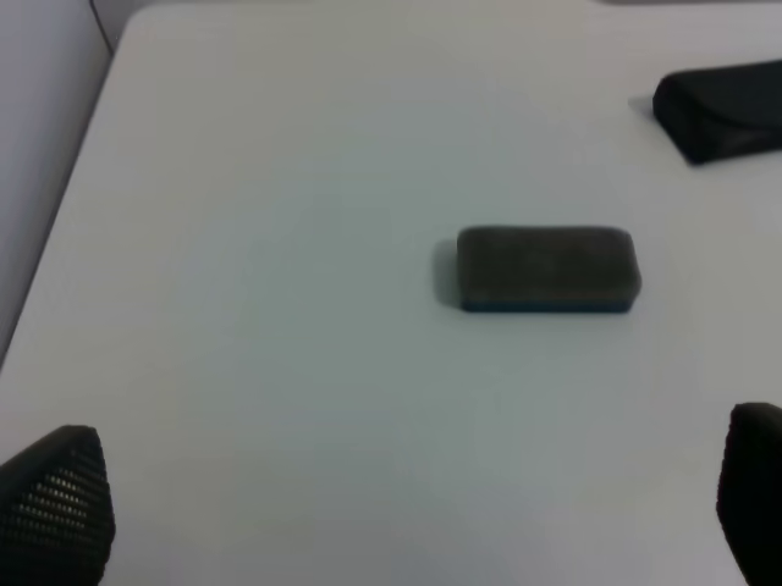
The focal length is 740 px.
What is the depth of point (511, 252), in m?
0.470
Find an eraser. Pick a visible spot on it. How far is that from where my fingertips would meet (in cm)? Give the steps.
Where the fingertips would meet: at (417, 467), depth ≈ 12.0 cm
Eraser: at (550, 269), depth ≈ 46.2 cm
Ahead = object depth − fingertip depth = 46.2 − 12.0 = 34.2 cm
Right of the fingertips ≈ 9.3 cm
Down from the fingertips ≈ -4.4 cm
Total distance = √(ahead² + right² + down²) = √(34.2² + 9.3² + (-4.4)²) = 35.7 cm
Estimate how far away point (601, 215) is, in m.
0.517
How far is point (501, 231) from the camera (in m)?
0.480
